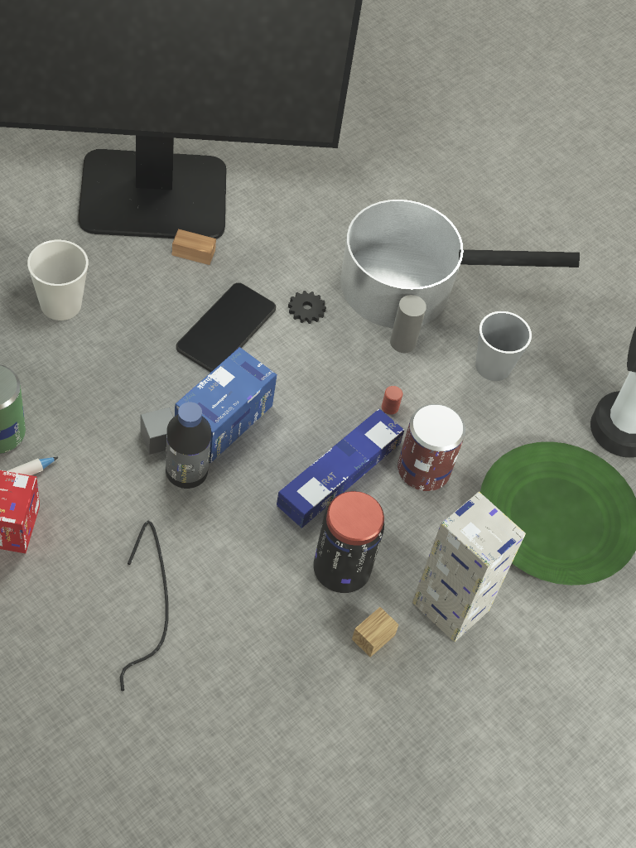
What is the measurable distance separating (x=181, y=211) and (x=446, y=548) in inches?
29.53

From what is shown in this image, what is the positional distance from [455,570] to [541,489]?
0.971 ft

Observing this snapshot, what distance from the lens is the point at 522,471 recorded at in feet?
6.280

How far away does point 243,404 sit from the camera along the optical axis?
6.052 ft

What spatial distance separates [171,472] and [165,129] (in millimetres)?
521

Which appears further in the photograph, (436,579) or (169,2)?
(169,2)

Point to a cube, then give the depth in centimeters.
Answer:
[156,429], 185.1 centimeters

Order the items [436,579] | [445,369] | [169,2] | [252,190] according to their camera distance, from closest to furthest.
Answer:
[436,579] → [169,2] → [445,369] → [252,190]

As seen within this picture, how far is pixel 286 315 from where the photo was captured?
6.673 feet

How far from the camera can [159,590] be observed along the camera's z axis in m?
1.765

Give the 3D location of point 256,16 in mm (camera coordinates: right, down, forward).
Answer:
(-82, -540, 1846)

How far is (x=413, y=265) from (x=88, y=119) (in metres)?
0.525

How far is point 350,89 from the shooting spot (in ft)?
7.586

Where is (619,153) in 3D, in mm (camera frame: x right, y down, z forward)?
(498, -446, 2298)

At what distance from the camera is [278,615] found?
1764 millimetres

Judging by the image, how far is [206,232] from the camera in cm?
209.2

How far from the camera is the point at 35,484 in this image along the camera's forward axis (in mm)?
1753

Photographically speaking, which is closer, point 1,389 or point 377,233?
point 1,389

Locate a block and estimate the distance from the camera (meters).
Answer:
(194,247), 2.048 meters
